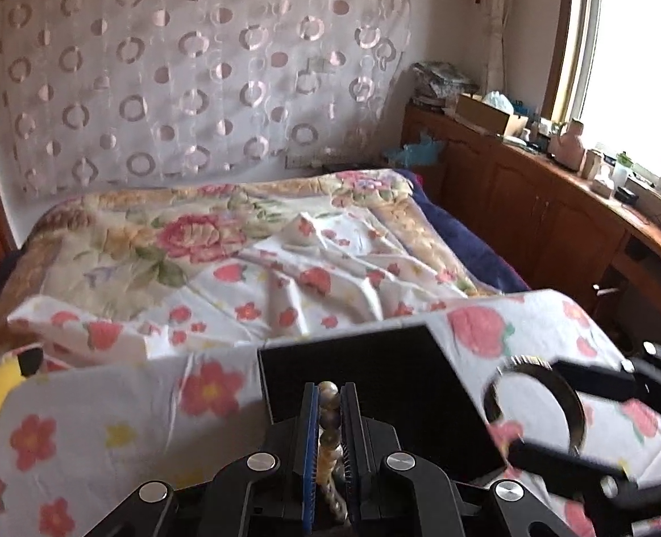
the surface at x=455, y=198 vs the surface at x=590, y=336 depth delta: 1.4 m
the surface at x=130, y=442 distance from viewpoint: 0.2 m
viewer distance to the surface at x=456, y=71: 1.9 m
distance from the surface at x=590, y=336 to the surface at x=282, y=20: 1.9 m
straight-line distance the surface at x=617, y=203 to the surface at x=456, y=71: 1.3 m
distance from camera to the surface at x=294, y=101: 1.8 m
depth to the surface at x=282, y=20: 1.5 m
